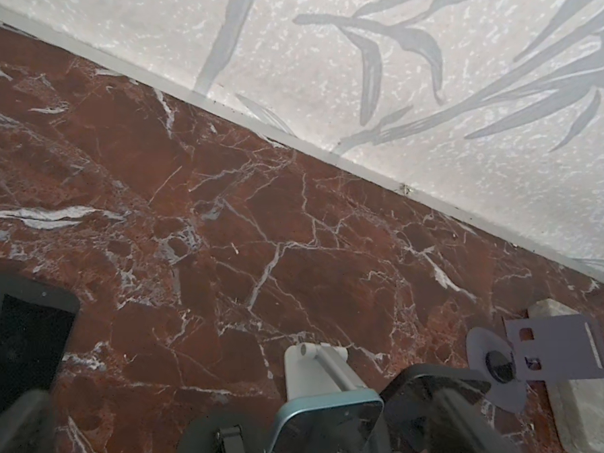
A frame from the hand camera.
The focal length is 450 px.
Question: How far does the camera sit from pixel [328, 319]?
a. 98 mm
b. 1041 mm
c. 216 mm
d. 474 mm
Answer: d

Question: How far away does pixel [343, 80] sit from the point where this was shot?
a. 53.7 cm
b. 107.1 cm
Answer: a

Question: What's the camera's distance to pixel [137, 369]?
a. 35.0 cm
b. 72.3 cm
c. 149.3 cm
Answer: a

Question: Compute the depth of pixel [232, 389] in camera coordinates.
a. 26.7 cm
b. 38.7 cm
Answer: b

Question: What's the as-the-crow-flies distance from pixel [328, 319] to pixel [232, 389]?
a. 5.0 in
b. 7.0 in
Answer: a

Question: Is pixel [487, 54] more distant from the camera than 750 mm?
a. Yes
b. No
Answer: b

